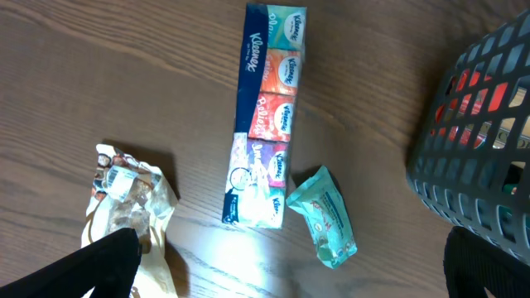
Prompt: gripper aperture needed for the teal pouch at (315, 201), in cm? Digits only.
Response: 5.5

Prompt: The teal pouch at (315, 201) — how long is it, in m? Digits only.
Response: 0.114

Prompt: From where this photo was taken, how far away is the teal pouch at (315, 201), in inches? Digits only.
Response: 13.0

